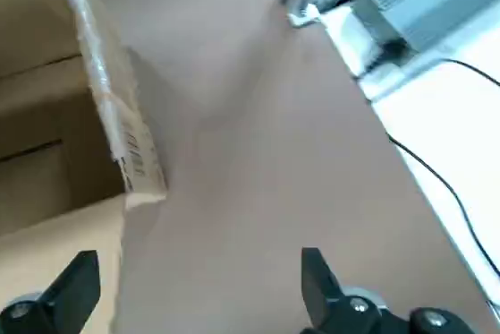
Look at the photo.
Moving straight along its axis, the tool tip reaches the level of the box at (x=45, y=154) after 30 centimetres.
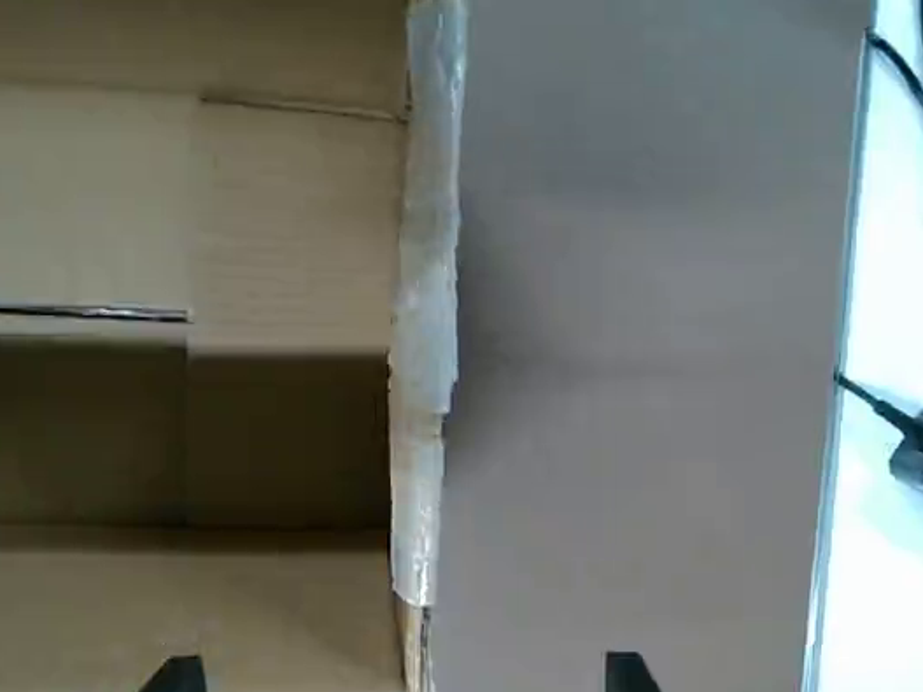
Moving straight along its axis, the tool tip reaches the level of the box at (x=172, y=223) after 20 centimetres.
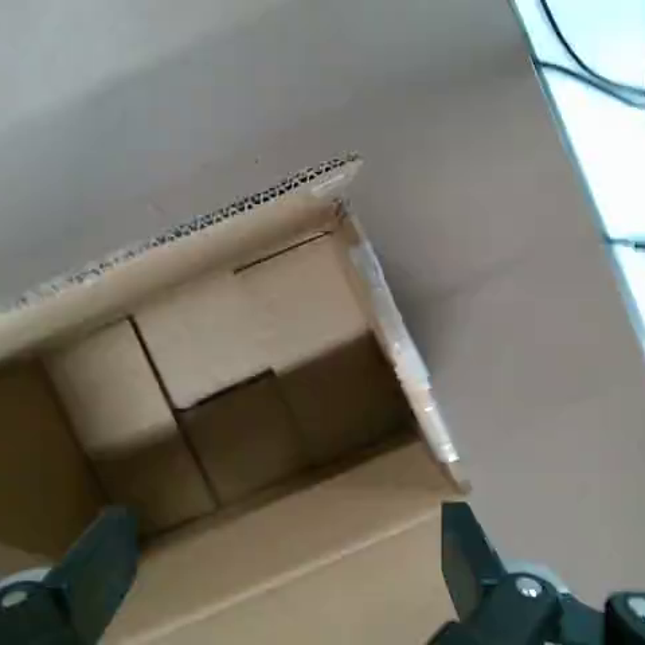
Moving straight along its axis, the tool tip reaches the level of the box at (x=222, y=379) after 38 centimetres.
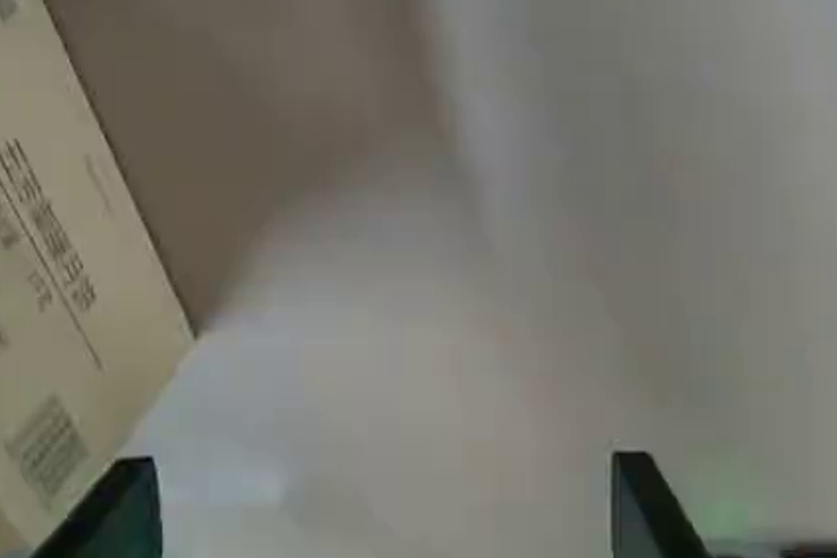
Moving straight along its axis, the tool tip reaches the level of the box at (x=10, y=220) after 24 centimetres.
